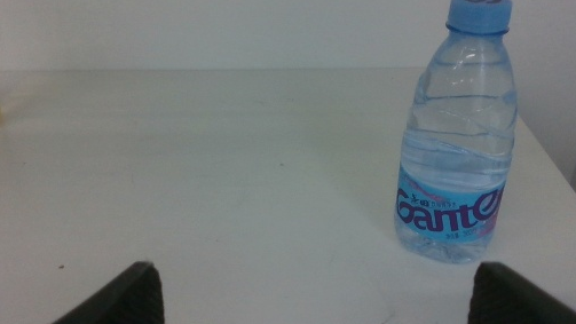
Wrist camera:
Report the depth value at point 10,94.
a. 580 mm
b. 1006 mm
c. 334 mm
a.
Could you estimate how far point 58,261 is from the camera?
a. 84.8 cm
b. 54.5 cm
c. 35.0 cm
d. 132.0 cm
c.
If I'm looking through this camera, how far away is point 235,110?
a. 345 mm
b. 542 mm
b.
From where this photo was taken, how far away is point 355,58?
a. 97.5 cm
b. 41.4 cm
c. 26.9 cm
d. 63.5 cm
d.
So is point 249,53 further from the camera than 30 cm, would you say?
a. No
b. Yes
b.
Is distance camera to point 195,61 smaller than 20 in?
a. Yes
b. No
b.
